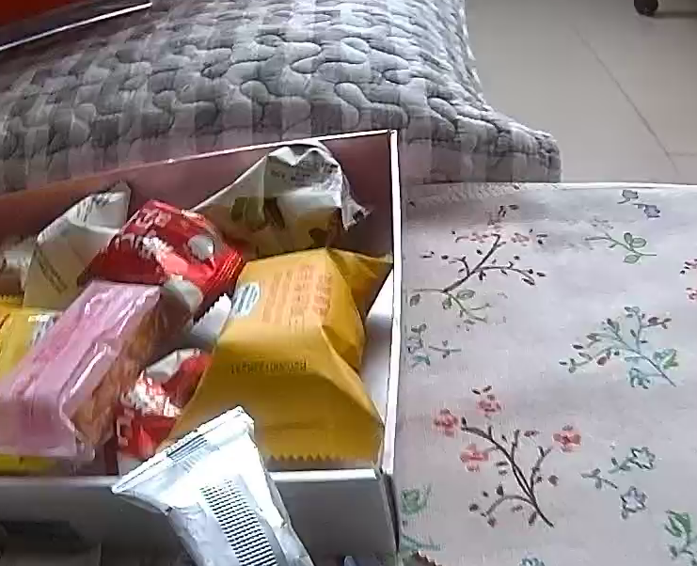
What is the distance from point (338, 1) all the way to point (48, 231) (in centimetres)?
25.5

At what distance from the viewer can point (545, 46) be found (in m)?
1.345

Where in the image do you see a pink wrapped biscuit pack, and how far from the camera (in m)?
(84, 362), 0.219 m

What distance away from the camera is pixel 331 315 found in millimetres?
238

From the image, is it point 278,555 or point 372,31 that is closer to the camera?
point 278,555

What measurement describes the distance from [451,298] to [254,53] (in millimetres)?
187

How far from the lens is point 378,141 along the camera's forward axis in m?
0.334

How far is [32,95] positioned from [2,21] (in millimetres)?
102

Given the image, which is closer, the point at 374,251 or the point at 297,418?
the point at 297,418

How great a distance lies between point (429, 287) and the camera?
0.316m

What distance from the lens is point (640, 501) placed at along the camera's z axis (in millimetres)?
220

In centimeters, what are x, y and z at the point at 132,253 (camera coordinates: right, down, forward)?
(-8.5, -1.3, 26.8)

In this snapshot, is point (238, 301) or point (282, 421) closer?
point (282, 421)

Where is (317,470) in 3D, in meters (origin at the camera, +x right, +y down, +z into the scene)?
(-0.008, 0.052, 0.189)

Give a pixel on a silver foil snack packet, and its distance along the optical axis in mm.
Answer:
(229,522), 128 mm

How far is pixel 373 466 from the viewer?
0.659 ft

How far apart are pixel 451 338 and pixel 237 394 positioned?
0.106 metres

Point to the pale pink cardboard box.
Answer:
[389, 296]

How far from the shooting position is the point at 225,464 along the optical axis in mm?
137

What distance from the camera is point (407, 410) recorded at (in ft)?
0.863
